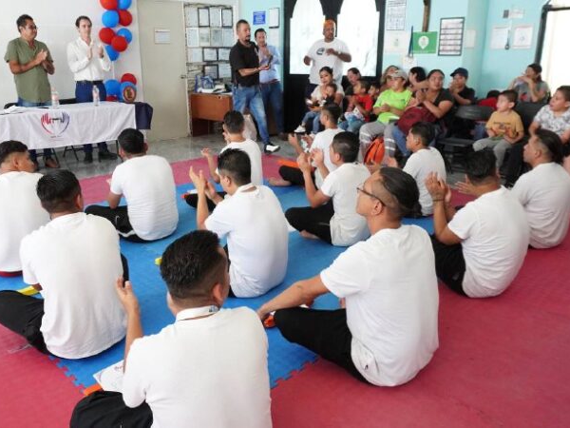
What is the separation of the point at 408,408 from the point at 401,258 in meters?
0.72

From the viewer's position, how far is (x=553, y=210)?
382 centimetres

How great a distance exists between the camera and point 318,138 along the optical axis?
488 centimetres

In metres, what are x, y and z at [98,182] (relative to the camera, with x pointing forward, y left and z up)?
(5.83, 2.22, 0.38)

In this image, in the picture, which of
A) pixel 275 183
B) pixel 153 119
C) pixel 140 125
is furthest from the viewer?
pixel 153 119

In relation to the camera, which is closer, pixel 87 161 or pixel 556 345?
pixel 556 345

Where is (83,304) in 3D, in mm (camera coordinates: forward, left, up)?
(2265, 934, -420)

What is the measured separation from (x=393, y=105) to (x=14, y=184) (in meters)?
4.88

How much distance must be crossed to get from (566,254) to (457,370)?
2.01m

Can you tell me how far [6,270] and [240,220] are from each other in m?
1.74

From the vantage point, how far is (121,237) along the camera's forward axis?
161 inches

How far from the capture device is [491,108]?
6189 millimetres

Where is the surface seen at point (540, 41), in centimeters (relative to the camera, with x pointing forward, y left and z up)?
(661, -328, 222)

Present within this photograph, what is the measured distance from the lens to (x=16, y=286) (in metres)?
3.27

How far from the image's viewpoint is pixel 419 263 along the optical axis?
2.07 metres

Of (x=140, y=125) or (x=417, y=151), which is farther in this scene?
(x=140, y=125)

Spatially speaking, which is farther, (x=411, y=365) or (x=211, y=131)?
(x=211, y=131)

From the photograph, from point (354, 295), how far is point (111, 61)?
6758 mm

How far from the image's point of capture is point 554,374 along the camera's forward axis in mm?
2511

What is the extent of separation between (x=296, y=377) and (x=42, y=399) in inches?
46.7

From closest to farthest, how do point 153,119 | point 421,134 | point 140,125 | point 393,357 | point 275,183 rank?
1. point 393,357
2. point 421,134
3. point 275,183
4. point 140,125
5. point 153,119

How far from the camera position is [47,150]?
263 inches

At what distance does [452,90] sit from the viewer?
6.69 meters
